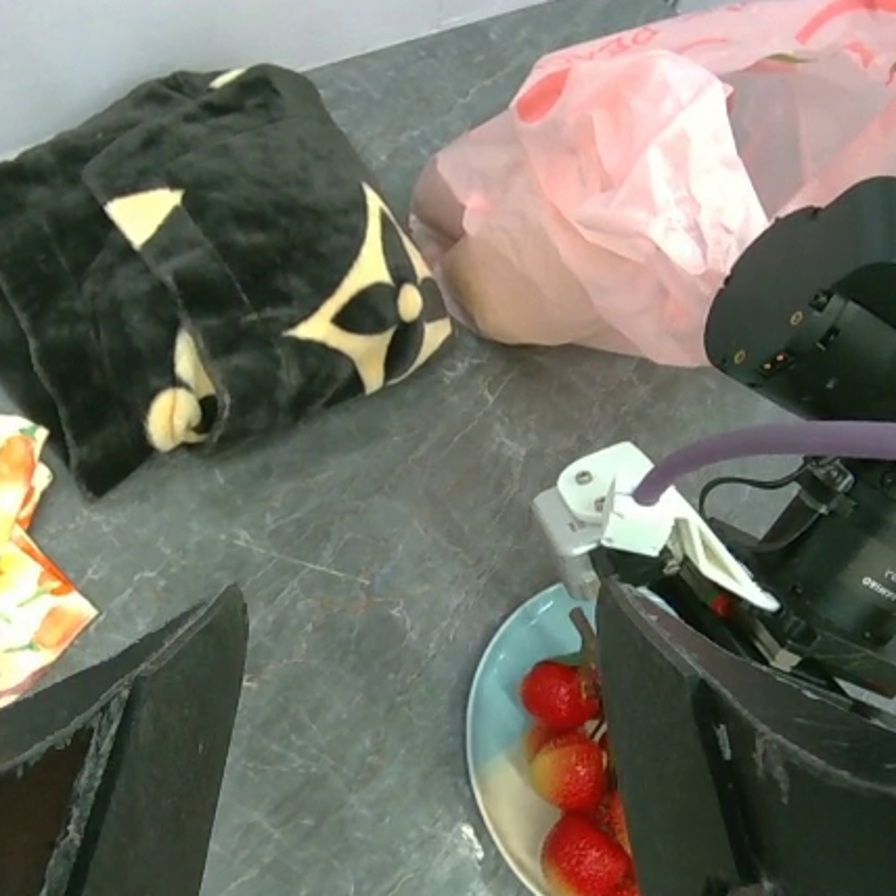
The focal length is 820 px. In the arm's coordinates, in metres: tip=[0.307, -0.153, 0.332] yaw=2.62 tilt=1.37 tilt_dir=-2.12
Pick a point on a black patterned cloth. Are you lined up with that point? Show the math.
Black patterned cloth: pixel (197, 269)
Where the gripper would land, going straight down: (321, 817)
Offset right in the image: about -0.094 m
Offset up in the image: about 0.288 m
Image right, in the arm's axes = (cos(yaw), sin(yaw)) = (cos(2.62), sin(2.62)) = (-0.867, 0.498)
Image up, in the arm's axes = (-sin(yaw), cos(yaw)) = (-0.498, -0.867)
Move = offset right * image right + offset up * image up = -0.094 * (-0.867, 0.498) + 0.288 * (-0.498, -0.867) = (-0.062, -0.297) m
New position = tip + move = (0.307, -0.153) + (-0.062, -0.297) = (0.245, -0.450) m
Length of the move = sqrt((-0.062)^2 + (-0.297)^2) = 0.303 m
Lined up (within 0.02 m)? 0.303 >= 0.02, so no
